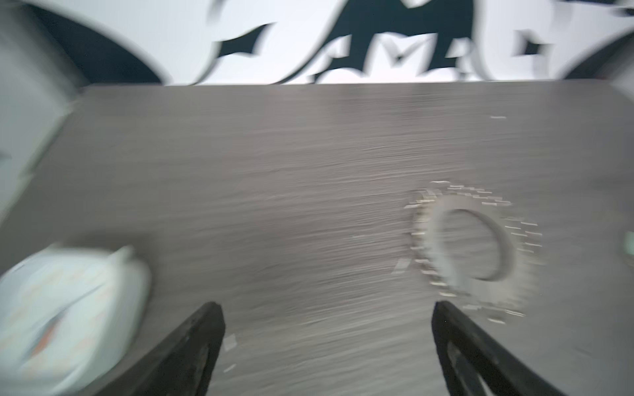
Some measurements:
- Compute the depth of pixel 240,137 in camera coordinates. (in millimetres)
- Approximately 337 millimetres
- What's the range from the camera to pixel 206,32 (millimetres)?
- Approximately 366 millimetres
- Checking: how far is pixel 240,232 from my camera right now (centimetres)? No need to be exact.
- Approximately 26 centimetres
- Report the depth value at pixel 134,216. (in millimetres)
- Approximately 256 millimetres
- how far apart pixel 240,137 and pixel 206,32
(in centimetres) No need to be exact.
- Approximately 18 centimetres
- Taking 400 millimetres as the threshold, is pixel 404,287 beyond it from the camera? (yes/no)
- No
